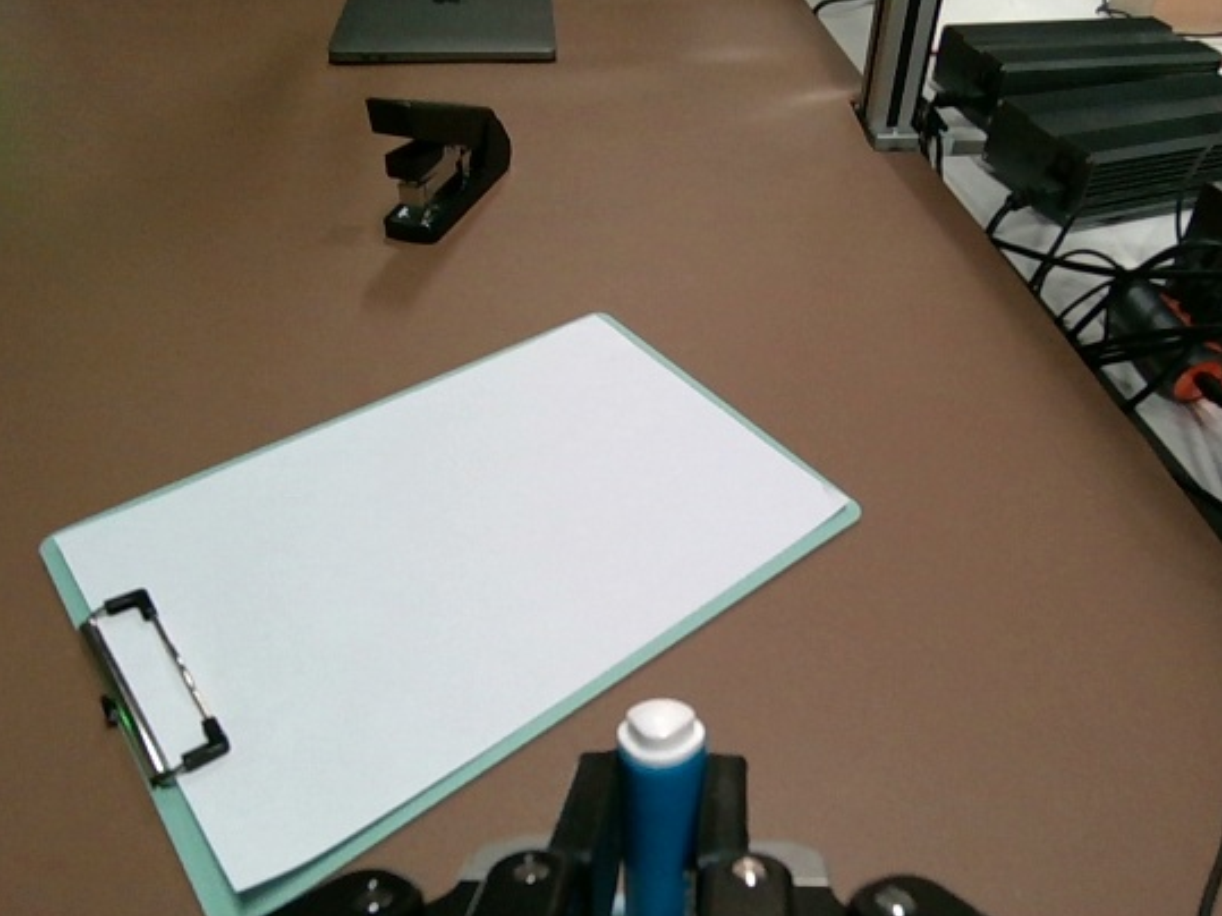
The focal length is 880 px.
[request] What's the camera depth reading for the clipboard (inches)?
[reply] 15.1 inches
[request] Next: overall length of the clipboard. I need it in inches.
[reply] 12.1 inches
